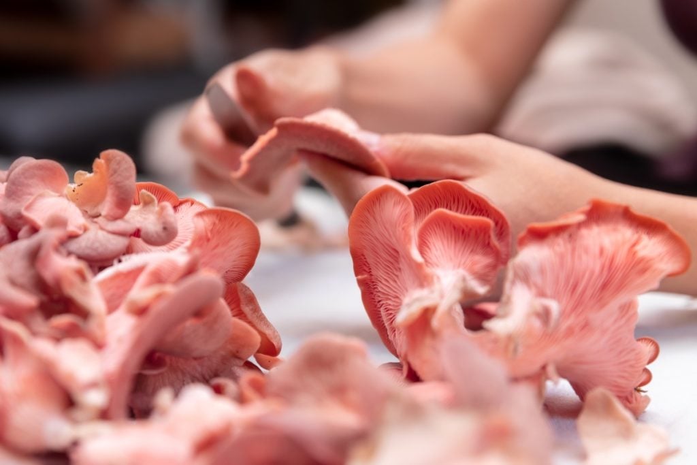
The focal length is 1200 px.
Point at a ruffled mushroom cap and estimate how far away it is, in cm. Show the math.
Location: (586, 298)
Edges: (553, 372), (628, 208)
Apparent span = sqrt((628 - 553)^2 + (372 - 208)^2) = 180 px
Physical span ≈ 7.0 cm
Distance from the camera = focal length * physical span / apparent span = 1200 * 7.0 / 180 = 46.7 cm
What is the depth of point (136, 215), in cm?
48.3
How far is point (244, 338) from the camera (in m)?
0.477
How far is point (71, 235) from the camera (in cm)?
46.4
